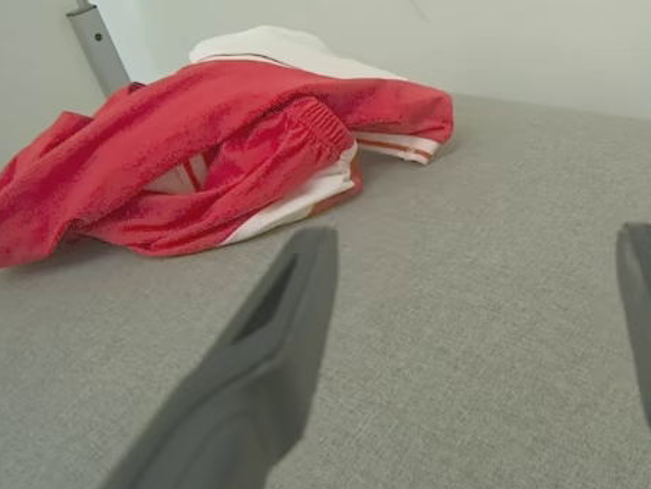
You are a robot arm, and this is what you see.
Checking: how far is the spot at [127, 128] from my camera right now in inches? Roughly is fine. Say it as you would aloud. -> seventeen inches
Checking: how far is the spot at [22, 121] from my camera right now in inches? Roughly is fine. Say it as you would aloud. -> forty-four inches
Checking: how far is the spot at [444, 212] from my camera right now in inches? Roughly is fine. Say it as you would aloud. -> fifteen inches
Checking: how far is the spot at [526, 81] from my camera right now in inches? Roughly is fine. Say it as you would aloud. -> twenty-six inches
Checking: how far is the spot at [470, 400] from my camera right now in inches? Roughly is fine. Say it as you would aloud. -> ten inches
